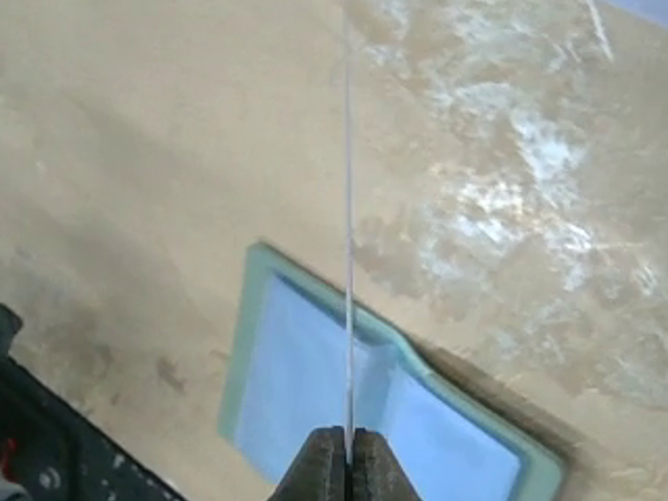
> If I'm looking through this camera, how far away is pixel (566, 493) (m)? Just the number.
0.269
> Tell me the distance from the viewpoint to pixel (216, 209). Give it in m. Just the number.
0.360
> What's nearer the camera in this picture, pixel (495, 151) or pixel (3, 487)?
pixel (495, 151)
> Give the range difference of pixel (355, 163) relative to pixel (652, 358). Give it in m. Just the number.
0.062
